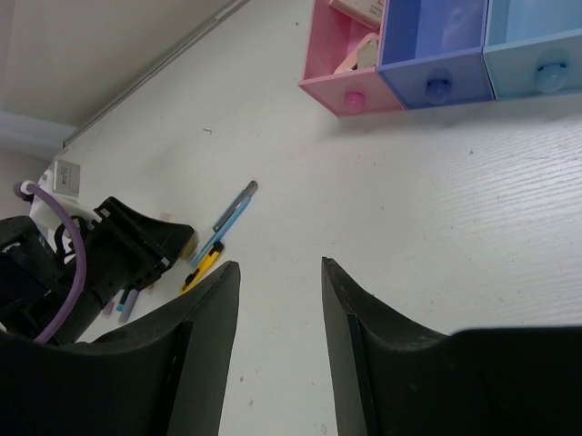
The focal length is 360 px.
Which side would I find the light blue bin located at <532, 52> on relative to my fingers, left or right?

Right

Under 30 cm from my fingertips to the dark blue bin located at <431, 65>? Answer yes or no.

Yes

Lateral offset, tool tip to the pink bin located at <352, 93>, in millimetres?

Right by 59 mm

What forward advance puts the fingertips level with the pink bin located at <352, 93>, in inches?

8.3 in

